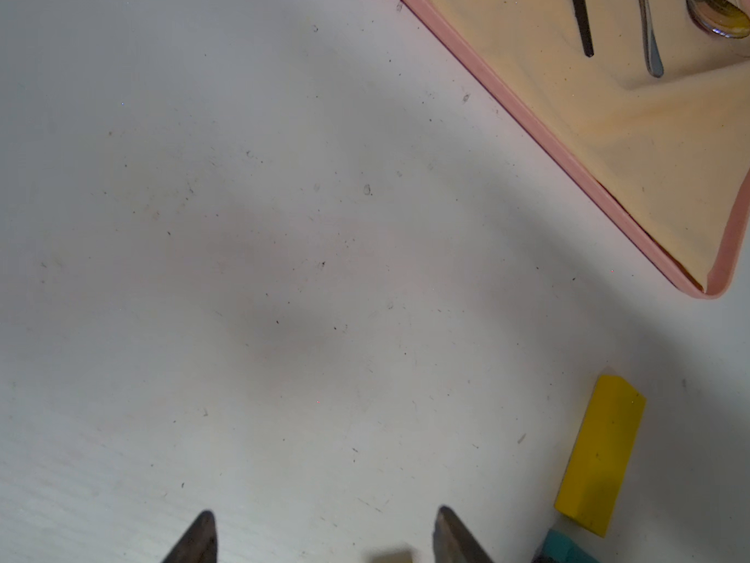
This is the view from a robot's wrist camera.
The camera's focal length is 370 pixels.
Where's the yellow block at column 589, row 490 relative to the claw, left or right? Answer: Right, as far as I can tell.
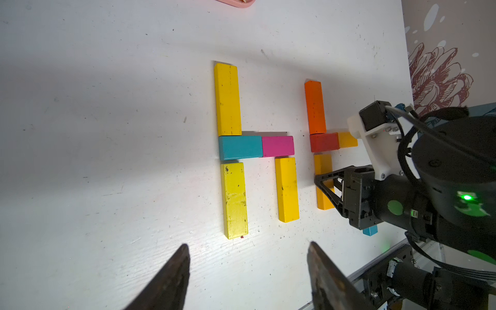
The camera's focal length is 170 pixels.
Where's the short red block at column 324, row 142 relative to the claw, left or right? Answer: Right, as far as I can tell.
